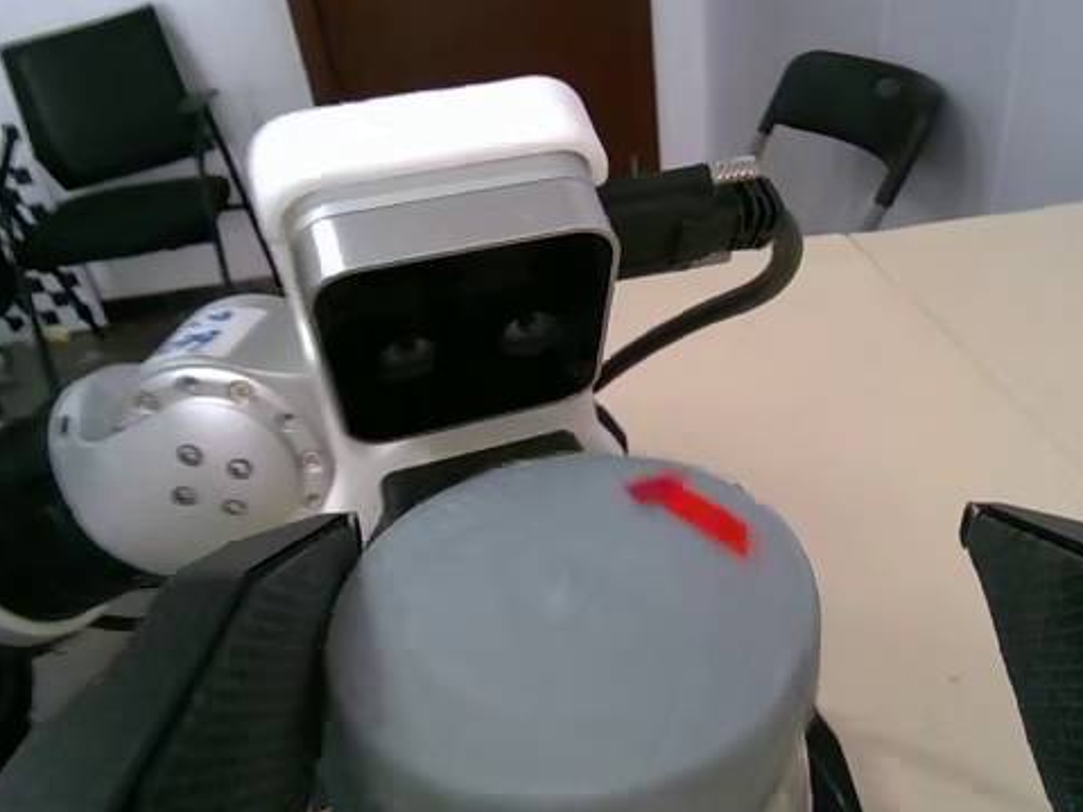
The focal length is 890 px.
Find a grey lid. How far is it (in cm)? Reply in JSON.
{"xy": [552, 650], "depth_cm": 7.9}
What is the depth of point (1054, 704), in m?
0.08
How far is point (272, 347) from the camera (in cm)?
21.6
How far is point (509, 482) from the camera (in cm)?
10.4
